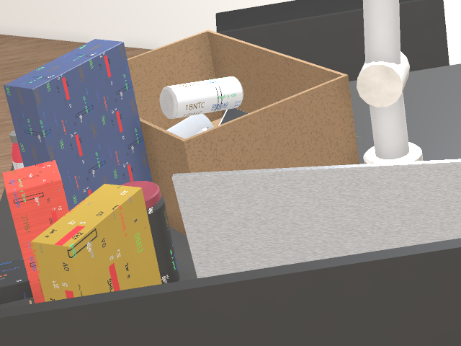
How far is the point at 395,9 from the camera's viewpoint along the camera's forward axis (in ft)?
5.989

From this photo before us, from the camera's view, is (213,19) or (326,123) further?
(213,19)

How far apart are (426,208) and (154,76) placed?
816 millimetres

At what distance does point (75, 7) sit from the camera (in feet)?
17.926

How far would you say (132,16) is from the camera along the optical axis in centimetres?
527.4

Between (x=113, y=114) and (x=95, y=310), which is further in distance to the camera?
(x=113, y=114)

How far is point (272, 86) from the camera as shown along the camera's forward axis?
6.850ft

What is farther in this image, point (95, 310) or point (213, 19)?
point (213, 19)

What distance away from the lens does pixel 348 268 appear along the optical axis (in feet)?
4.359

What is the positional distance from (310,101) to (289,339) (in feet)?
1.933

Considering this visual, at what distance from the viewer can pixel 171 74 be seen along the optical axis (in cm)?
219.2

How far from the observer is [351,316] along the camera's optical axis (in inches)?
53.27

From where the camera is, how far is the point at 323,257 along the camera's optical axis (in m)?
1.548

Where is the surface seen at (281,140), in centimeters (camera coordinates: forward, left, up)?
(186.1, -7.6, 4.9)

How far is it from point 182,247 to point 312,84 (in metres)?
0.352

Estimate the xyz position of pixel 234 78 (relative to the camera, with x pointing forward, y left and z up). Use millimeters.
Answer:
(2054, -7, 157)

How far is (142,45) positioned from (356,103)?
3.155 m
